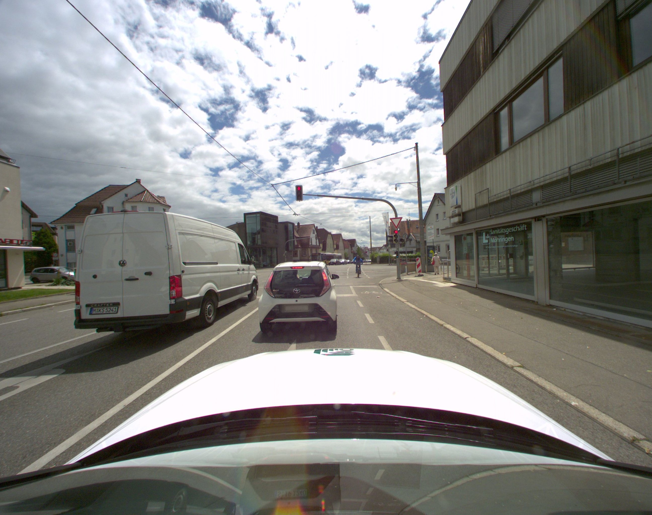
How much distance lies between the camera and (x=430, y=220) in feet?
158

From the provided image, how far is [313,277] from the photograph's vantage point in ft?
16.7

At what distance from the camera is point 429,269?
949 inches

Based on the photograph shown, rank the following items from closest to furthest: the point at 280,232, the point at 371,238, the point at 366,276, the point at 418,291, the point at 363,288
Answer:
the point at 418,291 < the point at 363,288 < the point at 366,276 < the point at 280,232 < the point at 371,238

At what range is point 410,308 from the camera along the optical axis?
7.30 metres

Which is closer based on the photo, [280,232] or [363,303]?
[363,303]

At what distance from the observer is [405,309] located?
23.5 feet

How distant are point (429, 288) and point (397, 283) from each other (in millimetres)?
2829

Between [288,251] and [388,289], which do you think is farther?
[288,251]

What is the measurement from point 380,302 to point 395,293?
76.1 inches

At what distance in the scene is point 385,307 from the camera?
25.2 feet

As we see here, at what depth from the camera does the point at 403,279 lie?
1505 centimetres

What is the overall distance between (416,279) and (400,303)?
662 centimetres

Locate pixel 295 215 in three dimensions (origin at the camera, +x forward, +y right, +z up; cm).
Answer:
(3114, -442, 510)

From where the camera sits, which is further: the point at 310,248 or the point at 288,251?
the point at 310,248

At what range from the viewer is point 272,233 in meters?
45.8

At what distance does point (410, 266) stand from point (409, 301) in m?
14.1

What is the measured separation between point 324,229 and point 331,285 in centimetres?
7511

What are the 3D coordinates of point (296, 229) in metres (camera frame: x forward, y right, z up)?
(65.97, -9.14, 6.96)

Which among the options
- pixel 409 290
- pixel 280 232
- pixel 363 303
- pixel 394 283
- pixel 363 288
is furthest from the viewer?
pixel 280 232

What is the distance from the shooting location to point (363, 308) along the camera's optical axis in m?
7.29

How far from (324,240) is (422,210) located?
5425 centimetres

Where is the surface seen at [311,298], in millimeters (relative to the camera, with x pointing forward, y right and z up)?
(4896, -390, -835)
